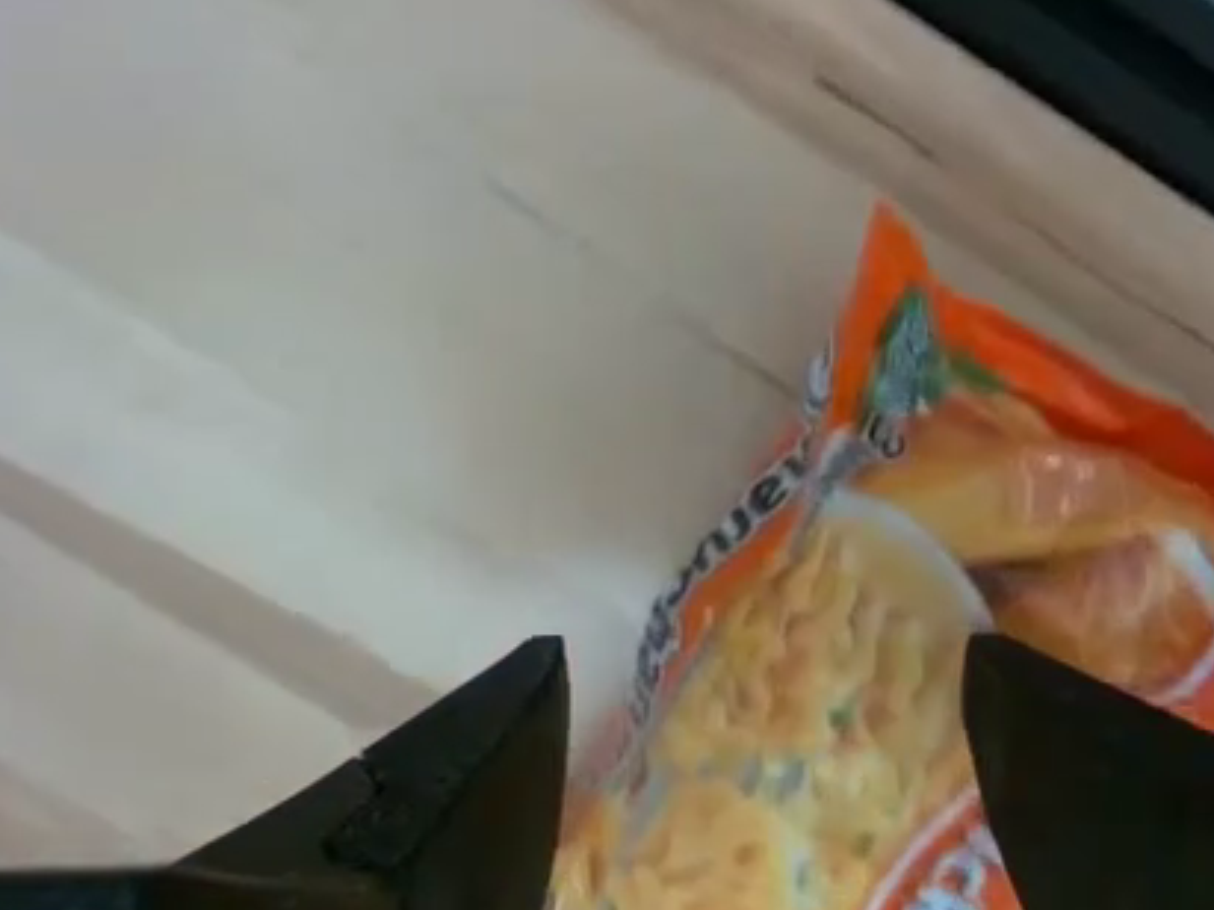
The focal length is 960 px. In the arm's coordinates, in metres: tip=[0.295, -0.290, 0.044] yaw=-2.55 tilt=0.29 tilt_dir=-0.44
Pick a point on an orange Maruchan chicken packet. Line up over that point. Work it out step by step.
Orange Maruchan chicken packet: at (837, 698)
Where the gripper would land: (778, 648)
Gap right in the image ~ 0.008 m
Gap up in the image ~ -0.006 m
Image right, in the arm's axes = (cos(yaw), sin(yaw)) = (cos(-2.55), sin(-2.55)) = (-0.830, -0.558)
Image up, in the arm's axes = (-sin(yaw), cos(yaw)) = (0.558, -0.830)
Move = gap right * image right + gap up * image up = 0.008 * (-0.830, -0.558) + (-0.006) * (0.558, -0.830) = (-0.010, 0.001) m
New position = tip + move = (0.295, -0.290) + (-0.010, 0.001) = (0.285, -0.289) m
Length of the move = sqrt((-0.010)**2 + 0.001**2) = 0.010 m
Lined up already (within 0.02 m)? 0.010 < 0.02, so yes
